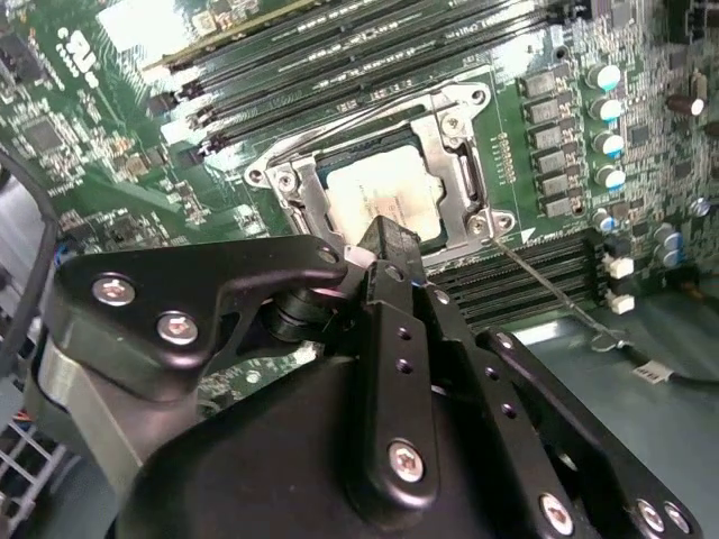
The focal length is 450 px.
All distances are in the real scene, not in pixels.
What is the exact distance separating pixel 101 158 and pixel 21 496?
0.17 meters

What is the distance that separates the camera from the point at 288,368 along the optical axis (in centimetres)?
24.4

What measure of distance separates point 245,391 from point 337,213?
0.411ft

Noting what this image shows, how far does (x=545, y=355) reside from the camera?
21.8 cm

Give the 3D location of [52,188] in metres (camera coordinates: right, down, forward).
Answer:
(-0.132, -0.034, 0.191)

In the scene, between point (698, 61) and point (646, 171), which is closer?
point (698, 61)

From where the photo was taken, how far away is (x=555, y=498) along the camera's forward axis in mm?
70

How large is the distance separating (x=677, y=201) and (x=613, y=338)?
0.219 ft

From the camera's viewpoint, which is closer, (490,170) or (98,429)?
(98,429)

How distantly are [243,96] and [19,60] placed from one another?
0.274 feet

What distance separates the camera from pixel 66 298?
0.07m

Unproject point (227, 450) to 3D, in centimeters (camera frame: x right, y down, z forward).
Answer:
(-1.8, 2.5, 6.1)

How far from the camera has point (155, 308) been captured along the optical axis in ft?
0.24

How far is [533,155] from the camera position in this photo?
0.594 ft

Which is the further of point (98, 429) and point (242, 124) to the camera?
point (242, 124)

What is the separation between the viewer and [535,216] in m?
0.20

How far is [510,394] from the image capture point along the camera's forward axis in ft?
0.31

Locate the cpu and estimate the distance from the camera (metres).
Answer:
(378, 198), 0.183 metres
